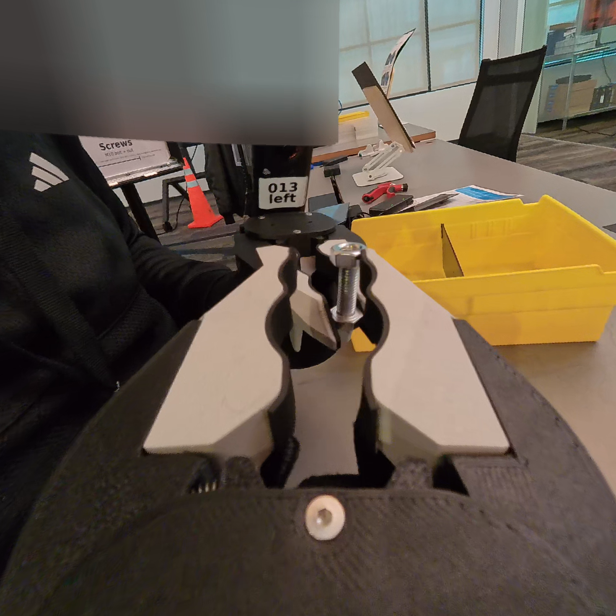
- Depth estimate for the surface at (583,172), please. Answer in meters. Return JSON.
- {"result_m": 2.678}
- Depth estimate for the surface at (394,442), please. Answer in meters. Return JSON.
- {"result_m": 0.072}
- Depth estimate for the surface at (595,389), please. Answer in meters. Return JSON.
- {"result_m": 0.303}
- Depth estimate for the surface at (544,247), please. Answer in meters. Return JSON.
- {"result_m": 0.448}
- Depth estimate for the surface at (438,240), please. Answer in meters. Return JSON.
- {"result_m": 0.505}
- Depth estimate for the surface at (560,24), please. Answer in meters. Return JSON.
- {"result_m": 3.750}
